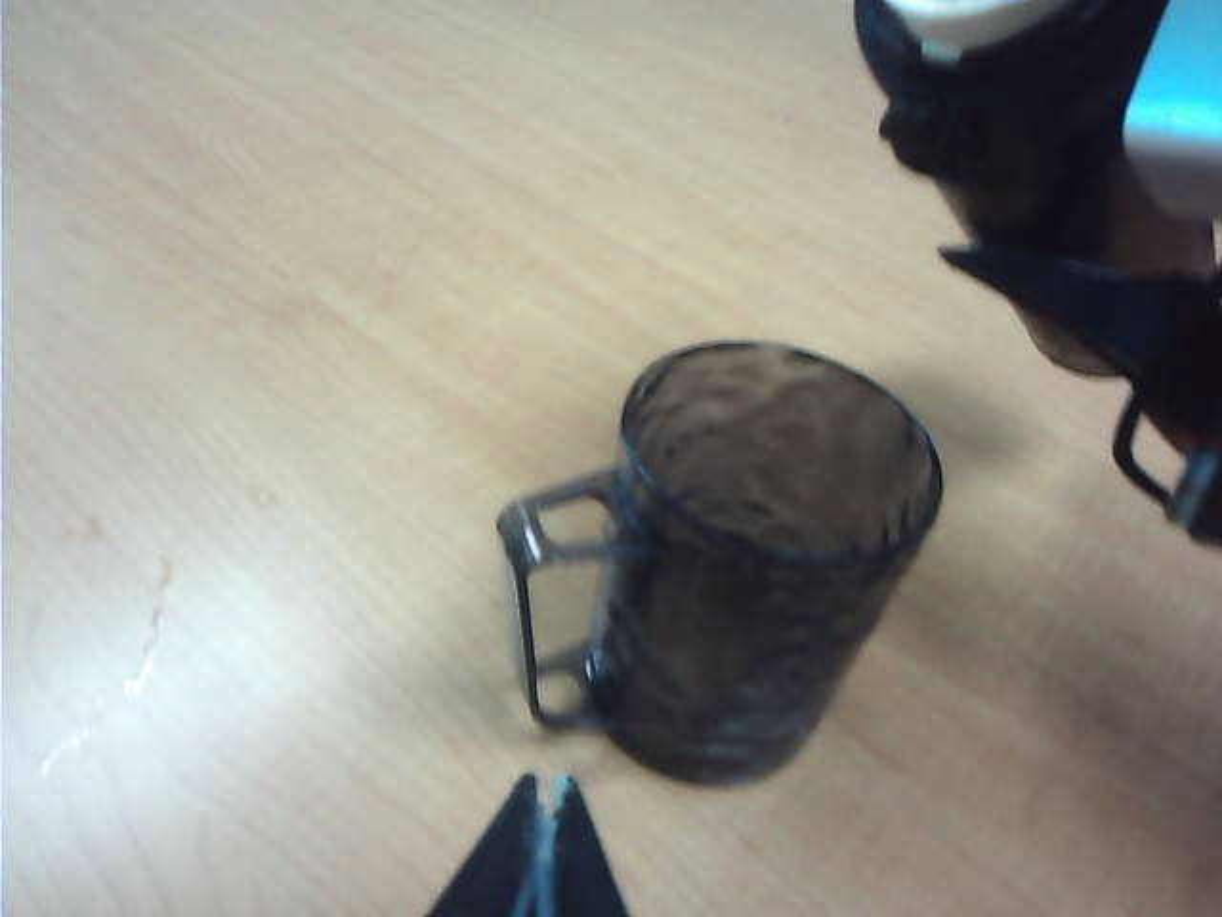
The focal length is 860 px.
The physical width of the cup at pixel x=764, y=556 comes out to 78 millimetres.
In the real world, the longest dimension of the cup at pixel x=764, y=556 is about 118 millimetres.
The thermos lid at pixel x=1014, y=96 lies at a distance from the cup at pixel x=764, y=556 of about 99 millimetres.
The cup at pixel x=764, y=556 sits 176 millimetres from the camera.
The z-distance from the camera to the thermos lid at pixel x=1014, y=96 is 163 millimetres.
